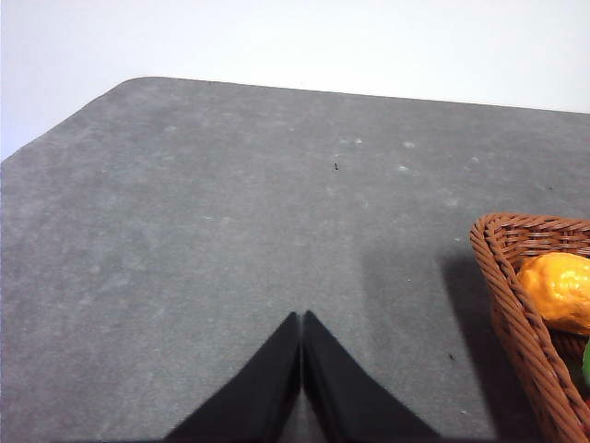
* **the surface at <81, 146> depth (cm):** 48.2
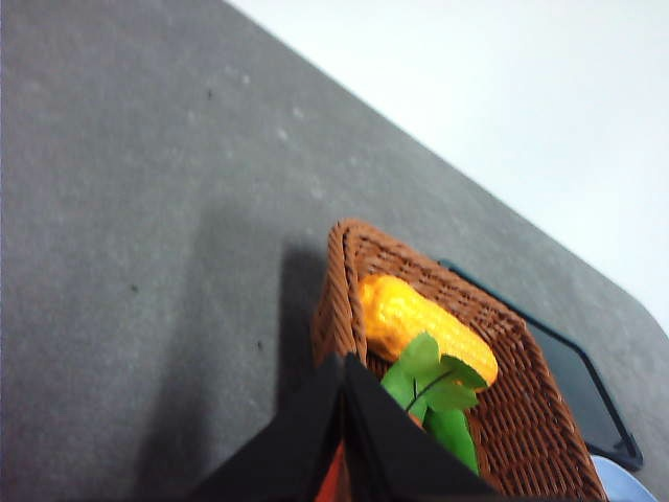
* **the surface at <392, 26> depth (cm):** 68.9
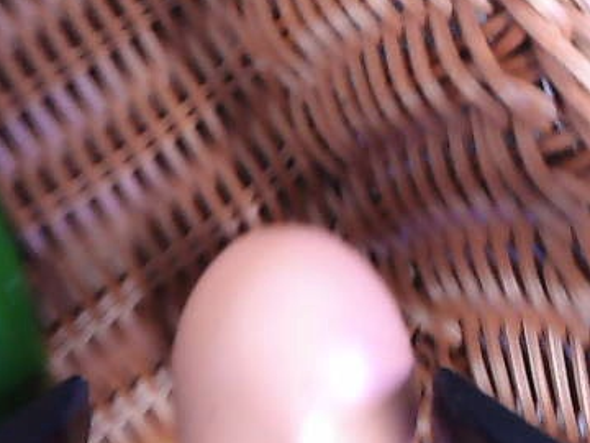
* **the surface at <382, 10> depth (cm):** 12.8
